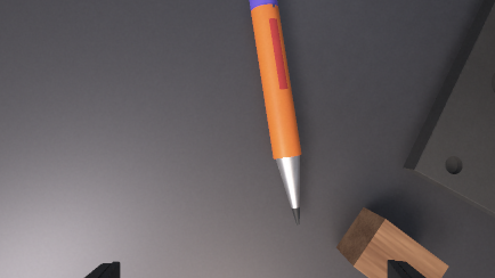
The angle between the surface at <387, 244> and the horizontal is 0 degrees.
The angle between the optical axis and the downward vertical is 2 degrees.
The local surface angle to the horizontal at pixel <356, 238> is 90 degrees.
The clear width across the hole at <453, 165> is 11 mm.
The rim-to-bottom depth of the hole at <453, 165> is 5 mm.
